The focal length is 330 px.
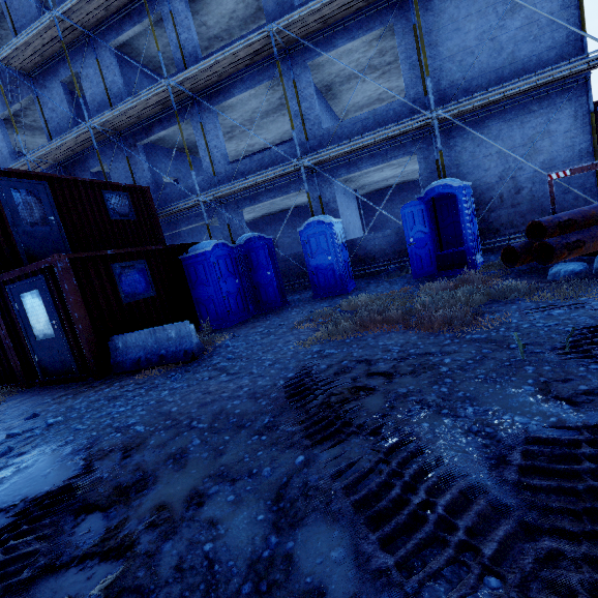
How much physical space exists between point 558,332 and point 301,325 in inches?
168

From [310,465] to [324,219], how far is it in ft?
26.5

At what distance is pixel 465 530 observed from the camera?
5.64 ft

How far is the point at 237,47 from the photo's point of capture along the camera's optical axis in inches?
415

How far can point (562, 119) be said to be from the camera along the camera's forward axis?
9.83 meters

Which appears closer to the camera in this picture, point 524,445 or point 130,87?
point 524,445

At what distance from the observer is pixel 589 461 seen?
6.68 feet

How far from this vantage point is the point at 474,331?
4388 millimetres

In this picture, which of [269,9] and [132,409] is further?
[269,9]

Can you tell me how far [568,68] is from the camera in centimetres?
857

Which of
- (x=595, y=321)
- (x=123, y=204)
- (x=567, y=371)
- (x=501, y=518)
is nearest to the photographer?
(x=501, y=518)

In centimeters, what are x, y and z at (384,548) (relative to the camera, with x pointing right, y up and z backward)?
(45, -132, -173)

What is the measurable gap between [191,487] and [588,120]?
1323 cm

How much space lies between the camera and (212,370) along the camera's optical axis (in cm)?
543

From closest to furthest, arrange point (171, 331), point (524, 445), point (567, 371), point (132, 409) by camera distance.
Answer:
1. point (524, 445)
2. point (567, 371)
3. point (132, 409)
4. point (171, 331)

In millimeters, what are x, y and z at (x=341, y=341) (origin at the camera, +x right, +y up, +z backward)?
(681, -697, -5312)

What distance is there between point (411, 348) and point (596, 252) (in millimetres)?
5390

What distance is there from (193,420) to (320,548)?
2299mm

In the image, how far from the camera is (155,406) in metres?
4.45

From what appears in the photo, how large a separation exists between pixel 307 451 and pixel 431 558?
1.20 metres

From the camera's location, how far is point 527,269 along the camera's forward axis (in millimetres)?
7284

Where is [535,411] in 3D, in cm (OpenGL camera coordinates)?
(180, -86, -255)
